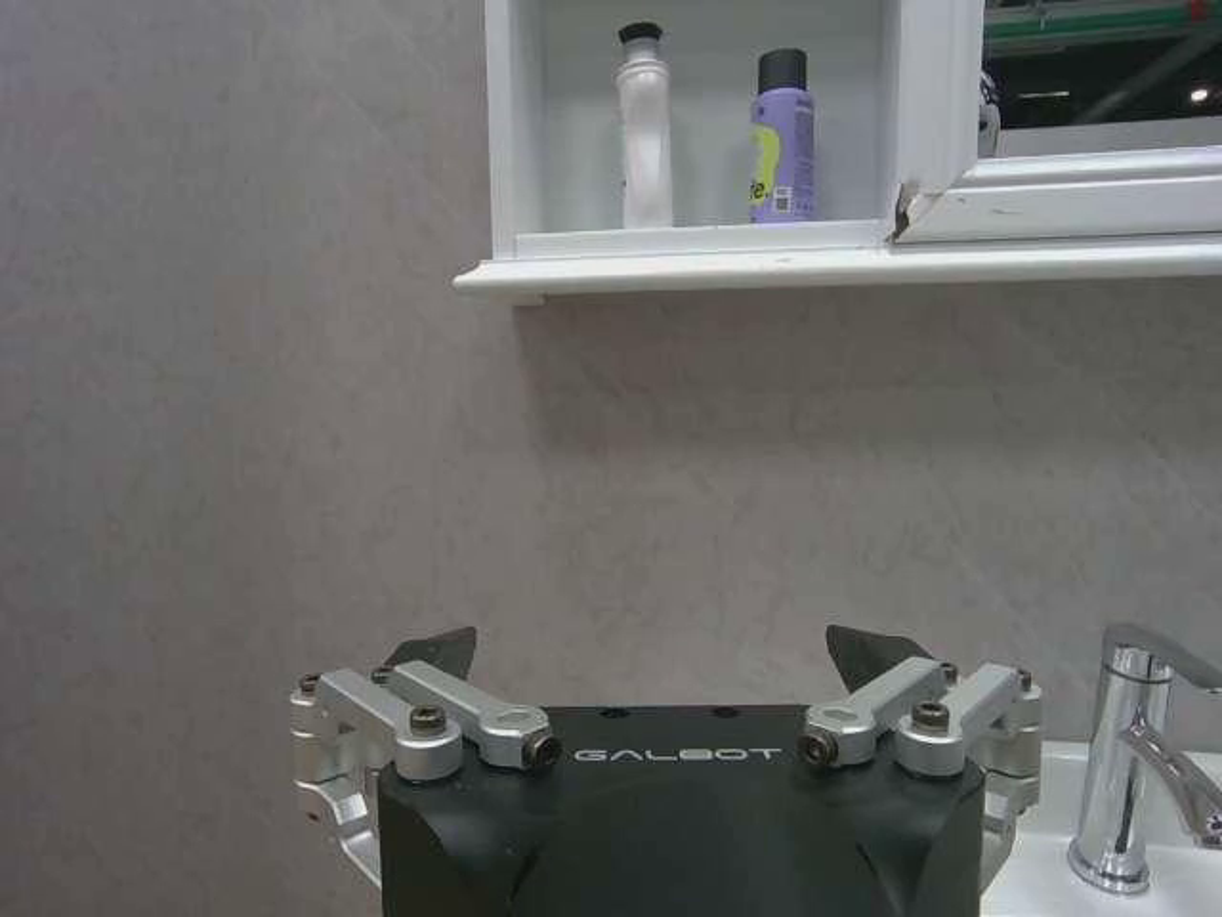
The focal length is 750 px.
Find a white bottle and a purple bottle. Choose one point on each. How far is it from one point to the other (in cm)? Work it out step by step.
White bottle: at (642, 81), depth ~ 52.2 cm
Purple bottle: at (783, 113), depth ~ 50.0 cm
Difference across the image ~ 10.0 cm
Depth difference = 52.2 - 50.0 = 2.2 cm
Distance = sqrt(difference across the image**2 + depth difference**2) = sqrt(10.0**2 + 2.2**2) = 10.2 cm
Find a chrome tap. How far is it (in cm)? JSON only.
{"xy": [1142, 660], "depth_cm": 48.8}
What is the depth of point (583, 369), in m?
0.63
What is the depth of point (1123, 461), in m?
0.56
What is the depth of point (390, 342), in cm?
65.3
